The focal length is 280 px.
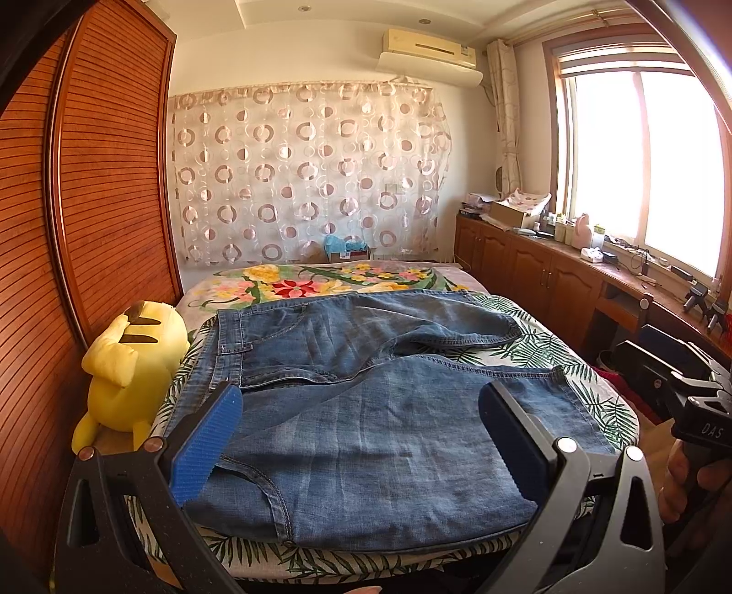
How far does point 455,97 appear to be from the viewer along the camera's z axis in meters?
1.78

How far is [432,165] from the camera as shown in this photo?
200.2 cm

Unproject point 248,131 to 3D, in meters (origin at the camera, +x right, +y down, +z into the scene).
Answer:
(-0.807, -1.282, 1.656)

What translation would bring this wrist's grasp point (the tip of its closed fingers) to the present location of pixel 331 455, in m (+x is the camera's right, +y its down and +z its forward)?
(-0.025, 0.103, 0.109)

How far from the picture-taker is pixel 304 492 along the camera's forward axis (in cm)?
20.1

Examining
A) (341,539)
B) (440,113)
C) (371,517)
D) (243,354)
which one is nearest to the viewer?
(341,539)

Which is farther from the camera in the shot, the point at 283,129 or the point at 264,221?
the point at 264,221

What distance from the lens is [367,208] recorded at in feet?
6.92

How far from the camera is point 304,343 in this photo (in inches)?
16.71

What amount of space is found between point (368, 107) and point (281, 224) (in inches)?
44.69

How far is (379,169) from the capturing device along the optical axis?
6.479 ft

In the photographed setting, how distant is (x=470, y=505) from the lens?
186mm

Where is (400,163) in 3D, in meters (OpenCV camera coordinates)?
(0.321, -1.112, 1.970)

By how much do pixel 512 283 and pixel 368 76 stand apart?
1858mm

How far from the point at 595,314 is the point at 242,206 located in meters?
2.36

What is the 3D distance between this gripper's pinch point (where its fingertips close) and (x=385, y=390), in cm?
17.9

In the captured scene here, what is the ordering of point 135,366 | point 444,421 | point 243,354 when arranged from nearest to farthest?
point 444,421 < point 243,354 < point 135,366

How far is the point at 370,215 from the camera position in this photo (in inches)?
84.27

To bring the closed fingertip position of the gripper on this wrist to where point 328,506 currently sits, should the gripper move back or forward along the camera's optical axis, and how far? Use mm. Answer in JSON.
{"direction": "forward", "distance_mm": 59}

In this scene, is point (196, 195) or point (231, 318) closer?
point (231, 318)

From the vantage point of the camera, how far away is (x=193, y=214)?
1847 mm

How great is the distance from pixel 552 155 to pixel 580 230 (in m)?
0.67

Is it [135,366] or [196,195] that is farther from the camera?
[196,195]

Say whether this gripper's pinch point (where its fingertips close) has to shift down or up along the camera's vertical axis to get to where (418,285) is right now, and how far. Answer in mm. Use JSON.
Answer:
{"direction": "up", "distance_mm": 141}

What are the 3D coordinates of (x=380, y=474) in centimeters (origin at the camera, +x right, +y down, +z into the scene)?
(1.9, 15.4, 22.9)

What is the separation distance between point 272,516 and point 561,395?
1.257 feet

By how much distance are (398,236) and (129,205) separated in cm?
188.8
